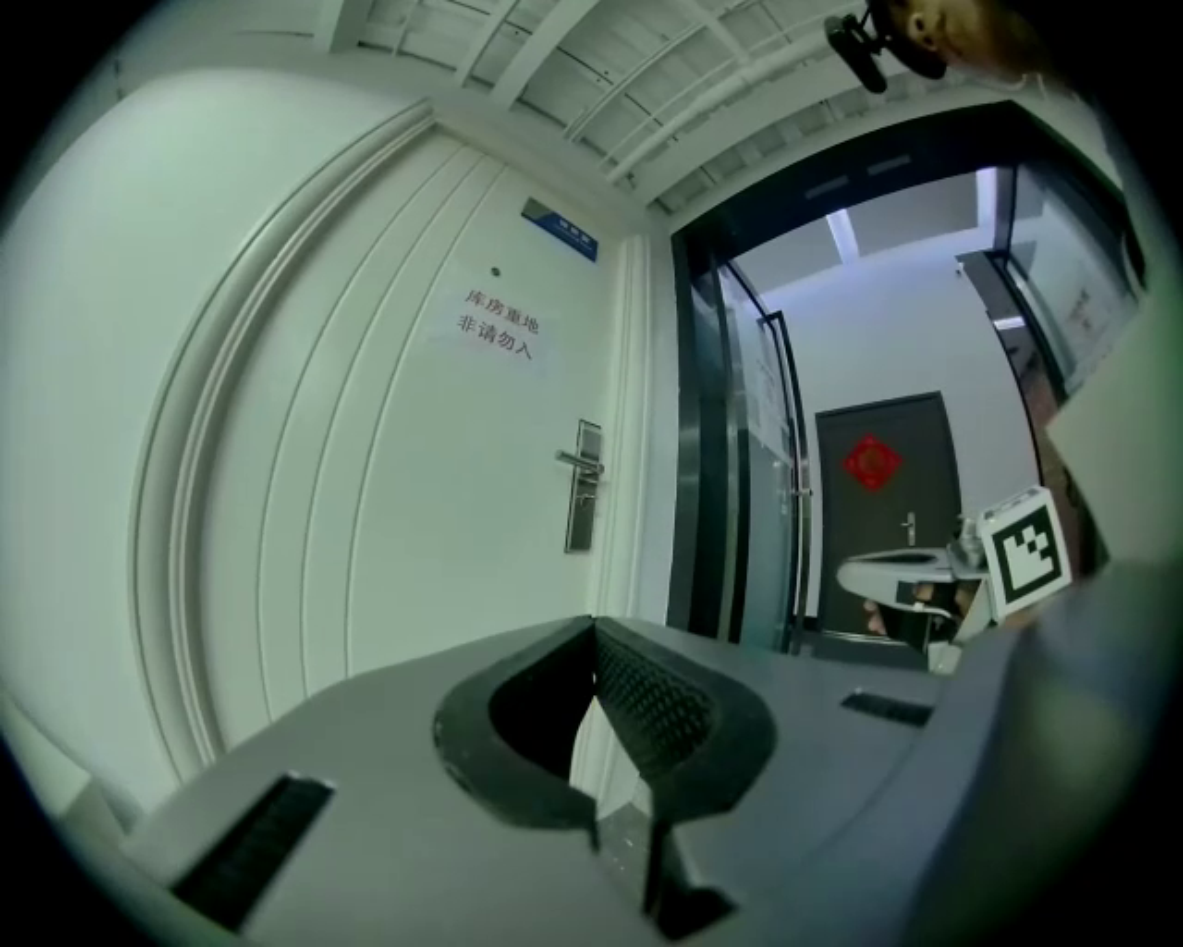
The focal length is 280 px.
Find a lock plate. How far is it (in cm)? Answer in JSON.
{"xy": [583, 485], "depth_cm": 70.9}
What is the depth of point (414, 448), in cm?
47.5
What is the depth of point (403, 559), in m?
0.438
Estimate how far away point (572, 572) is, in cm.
66.2
